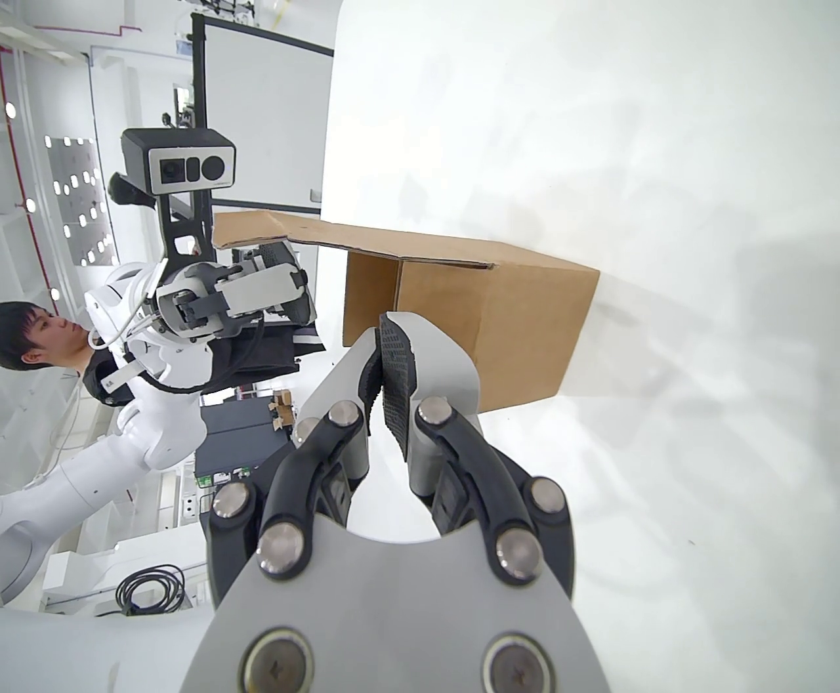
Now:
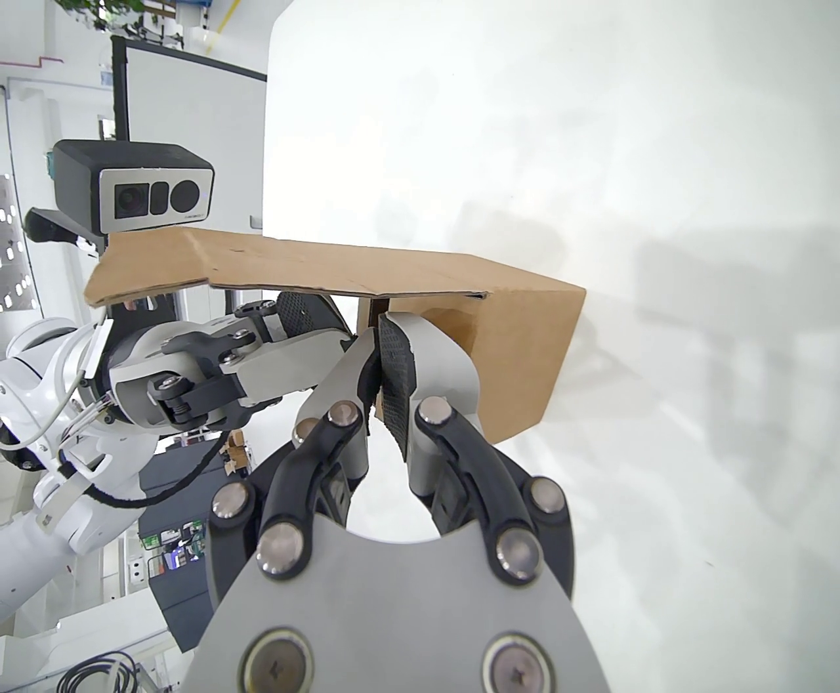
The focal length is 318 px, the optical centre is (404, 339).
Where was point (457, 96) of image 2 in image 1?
[508, 84]
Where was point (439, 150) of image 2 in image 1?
[488, 135]
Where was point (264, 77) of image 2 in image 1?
[330, 52]
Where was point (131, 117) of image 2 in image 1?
[207, 91]
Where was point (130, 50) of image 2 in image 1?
[208, 27]
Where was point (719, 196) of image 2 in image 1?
[738, 194]
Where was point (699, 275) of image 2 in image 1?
[712, 267]
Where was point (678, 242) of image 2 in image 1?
[696, 235]
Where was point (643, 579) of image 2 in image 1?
[632, 542]
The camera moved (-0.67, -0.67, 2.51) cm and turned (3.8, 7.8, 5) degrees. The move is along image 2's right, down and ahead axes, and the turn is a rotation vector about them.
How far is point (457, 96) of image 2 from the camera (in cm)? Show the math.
In image 1: (508, 84)
Lens distortion: too large to triangulate
Depth ≈ 19.8 cm
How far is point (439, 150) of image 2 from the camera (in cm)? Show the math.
In image 1: (488, 135)
Lens distortion: too large to triangulate
Depth ≈ 21.6 cm
